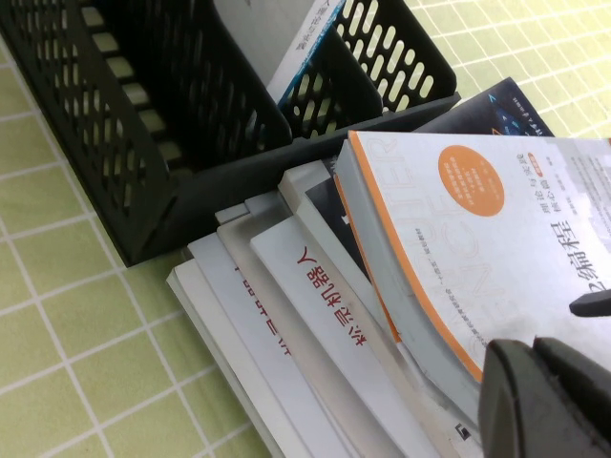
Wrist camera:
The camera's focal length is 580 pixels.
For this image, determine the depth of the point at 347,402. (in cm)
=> 33.4 cm
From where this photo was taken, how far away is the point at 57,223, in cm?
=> 37.0 cm
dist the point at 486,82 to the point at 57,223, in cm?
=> 49.4 cm
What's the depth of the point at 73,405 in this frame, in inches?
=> 12.8 in
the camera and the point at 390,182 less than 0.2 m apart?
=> No
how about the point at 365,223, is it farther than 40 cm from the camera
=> No
